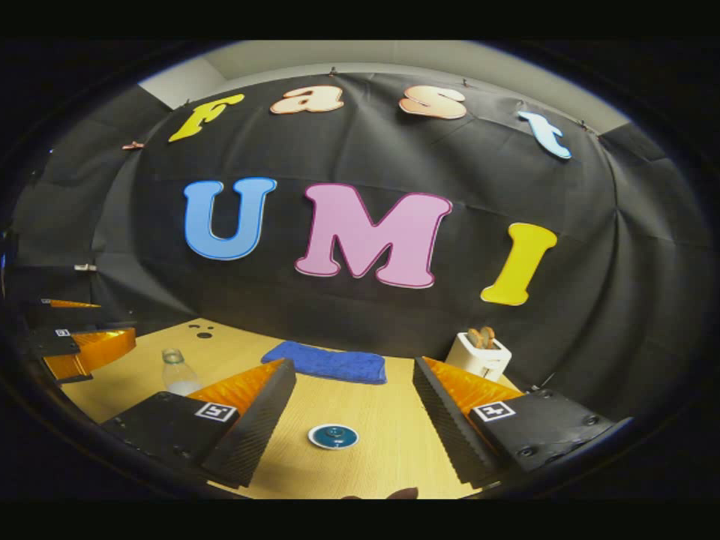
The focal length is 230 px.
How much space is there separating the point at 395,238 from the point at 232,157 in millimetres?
542

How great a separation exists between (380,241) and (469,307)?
0.33 m

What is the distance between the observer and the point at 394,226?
1.748ft

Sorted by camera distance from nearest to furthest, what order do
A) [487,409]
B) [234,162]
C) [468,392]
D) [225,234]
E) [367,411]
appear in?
[487,409] < [468,392] < [367,411] < [234,162] < [225,234]

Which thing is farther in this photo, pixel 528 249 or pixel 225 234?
pixel 225 234

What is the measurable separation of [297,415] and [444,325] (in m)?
0.49

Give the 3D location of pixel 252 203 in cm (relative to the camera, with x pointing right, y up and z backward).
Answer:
(-28.8, 21.1, -53.9)

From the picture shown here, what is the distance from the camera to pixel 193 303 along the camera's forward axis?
2.038 ft

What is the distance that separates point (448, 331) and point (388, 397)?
28.6 cm

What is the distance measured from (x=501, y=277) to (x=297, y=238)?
570 millimetres

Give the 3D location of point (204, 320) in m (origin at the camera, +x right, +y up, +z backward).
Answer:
(-0.601, -0.207, -0.696)

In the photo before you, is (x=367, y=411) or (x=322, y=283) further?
(x=322, y=283)

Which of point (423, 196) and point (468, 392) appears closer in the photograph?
point (468, 392)

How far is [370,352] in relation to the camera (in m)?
0.69

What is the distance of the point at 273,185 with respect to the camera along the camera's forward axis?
514mm

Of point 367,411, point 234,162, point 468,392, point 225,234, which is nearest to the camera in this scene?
point 468,392

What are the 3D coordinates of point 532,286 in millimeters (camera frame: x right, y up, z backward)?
(528, -43, -534)

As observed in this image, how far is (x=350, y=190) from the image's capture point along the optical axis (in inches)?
19.93

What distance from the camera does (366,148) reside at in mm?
462

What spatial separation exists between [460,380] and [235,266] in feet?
2.26

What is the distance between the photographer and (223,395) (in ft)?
0.26

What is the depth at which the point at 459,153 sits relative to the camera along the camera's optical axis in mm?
427

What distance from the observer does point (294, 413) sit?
0.37 metres
